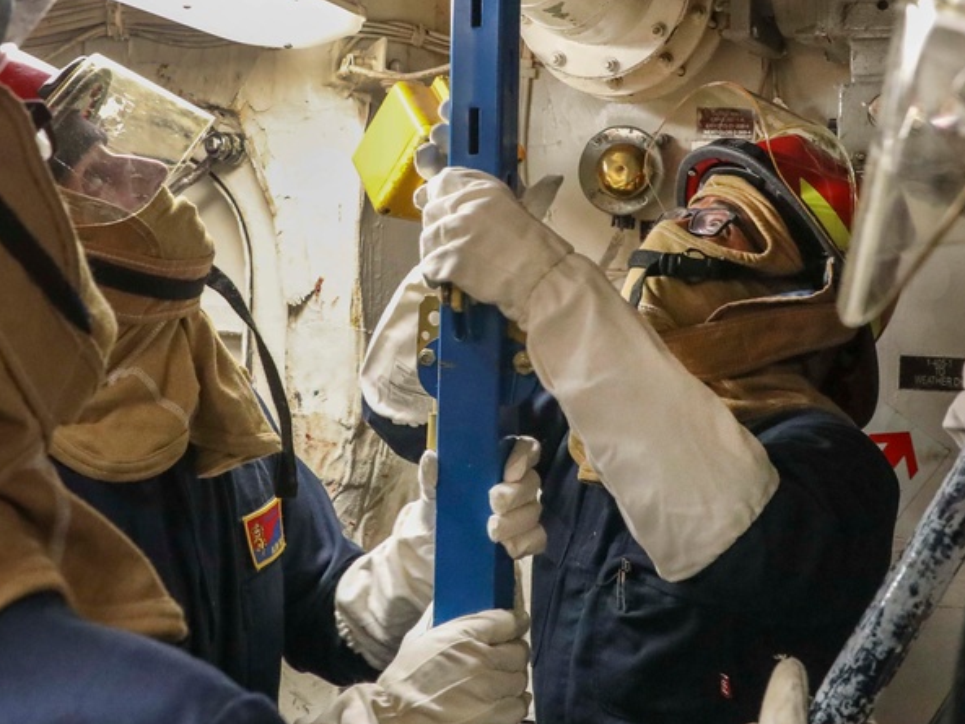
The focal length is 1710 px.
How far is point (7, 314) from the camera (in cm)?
82.4
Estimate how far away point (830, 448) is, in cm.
128.8
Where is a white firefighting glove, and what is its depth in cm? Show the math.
Position in the image: (606, 376)
Opposite edges: (443, 174), (736, 539)
Apparent size = sqrt((736 - 443)^2 + (539 - 174)^2) = 468 px
Real size ≈ 31.8 cm
Distance = focal length * real size / apparent size = 1710 * 31.8 / 468 = 116.2 cm
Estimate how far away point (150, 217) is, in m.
1.177
